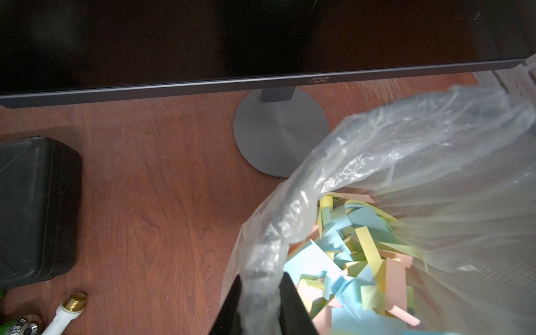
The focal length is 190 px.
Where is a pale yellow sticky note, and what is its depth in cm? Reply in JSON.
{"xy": [373, 299], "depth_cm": 17.4}
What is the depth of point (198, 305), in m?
0.282
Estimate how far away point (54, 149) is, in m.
0.271
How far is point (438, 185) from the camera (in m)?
0.153
